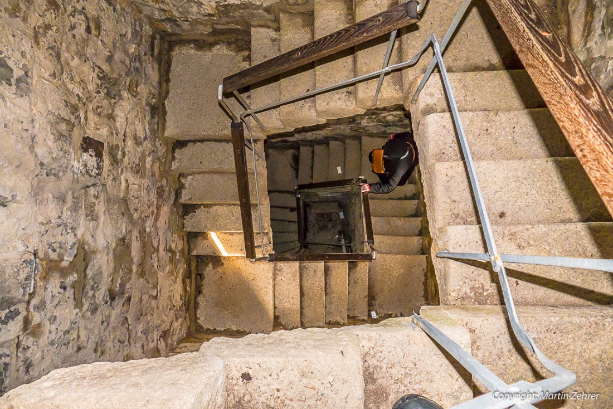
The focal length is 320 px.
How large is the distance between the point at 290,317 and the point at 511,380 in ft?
7.32

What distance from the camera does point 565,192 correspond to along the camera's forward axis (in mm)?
1573

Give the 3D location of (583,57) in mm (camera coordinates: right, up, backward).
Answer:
(1345, 716, -1550)

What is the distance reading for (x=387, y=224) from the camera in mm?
4160

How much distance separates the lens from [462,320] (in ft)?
4.42

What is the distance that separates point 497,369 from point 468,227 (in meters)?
0.62

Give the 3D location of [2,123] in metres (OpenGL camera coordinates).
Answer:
(-1.26, 0.34, -1.32)

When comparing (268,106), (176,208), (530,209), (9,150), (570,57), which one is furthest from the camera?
(176,208)

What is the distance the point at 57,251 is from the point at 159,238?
1.09 metres

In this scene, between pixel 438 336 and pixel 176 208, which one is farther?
pixel 176 208

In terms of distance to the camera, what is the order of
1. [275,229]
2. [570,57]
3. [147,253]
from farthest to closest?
[275,229] > [147,253] > [570,57]

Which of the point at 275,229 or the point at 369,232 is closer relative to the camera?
the point at 369,232

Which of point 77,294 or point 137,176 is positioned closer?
point 77,294

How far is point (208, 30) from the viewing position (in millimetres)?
2754

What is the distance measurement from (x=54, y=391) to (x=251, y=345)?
26.4 inches

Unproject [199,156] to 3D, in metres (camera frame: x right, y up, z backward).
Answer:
(-0.97, 0.44, -2.88)

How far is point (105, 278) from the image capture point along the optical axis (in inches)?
77.7

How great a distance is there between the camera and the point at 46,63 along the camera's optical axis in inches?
61.0

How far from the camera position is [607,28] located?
1377mm

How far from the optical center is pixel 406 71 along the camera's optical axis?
2002 millimetres

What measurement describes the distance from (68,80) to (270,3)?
4.98 feet

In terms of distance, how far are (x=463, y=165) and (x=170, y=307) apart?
2601mm

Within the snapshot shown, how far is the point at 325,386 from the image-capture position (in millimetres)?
1229
